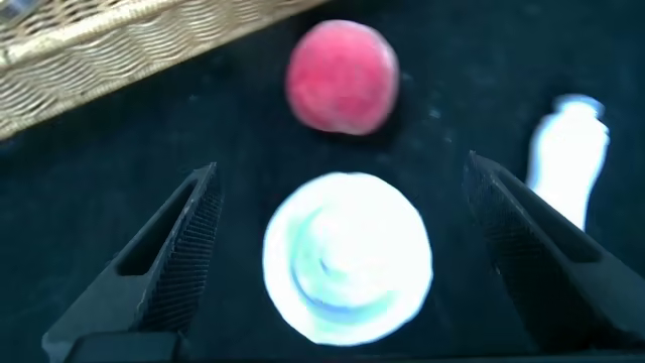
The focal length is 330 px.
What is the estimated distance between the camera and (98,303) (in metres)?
0.069

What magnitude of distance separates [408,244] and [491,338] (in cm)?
10.6

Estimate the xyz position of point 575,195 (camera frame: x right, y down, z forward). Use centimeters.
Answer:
(17.5, 1.0, 21.7)

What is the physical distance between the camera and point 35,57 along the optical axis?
0.543ft

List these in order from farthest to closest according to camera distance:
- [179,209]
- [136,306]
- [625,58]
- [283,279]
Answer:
[625,58]
[283,279]
[179,209]
[136,306]

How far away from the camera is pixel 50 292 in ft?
0.693

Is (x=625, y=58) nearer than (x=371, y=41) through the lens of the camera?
No

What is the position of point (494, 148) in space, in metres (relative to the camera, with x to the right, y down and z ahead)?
(0.134, -0.024, 0.244)

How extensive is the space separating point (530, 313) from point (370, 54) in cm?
13.8

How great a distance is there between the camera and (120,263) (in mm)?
78

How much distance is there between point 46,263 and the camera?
0.698 feet

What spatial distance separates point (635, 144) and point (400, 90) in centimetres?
19.6

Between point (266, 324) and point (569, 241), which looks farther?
point (266, 324)

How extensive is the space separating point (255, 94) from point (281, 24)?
0.055 metres

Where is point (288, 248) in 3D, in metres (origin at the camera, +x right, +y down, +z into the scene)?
(-0.017, 0.042, 0.199)

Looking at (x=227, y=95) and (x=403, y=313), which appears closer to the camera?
(x=403, y=313)

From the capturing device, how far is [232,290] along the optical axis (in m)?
0.220

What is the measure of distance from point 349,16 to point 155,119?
0.158 m

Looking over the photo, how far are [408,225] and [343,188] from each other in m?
0.047

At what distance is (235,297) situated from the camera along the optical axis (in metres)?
0.220

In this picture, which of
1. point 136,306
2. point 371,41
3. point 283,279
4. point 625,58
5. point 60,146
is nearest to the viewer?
point 136,306

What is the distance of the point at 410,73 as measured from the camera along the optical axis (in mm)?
242

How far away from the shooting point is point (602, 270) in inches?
2.76
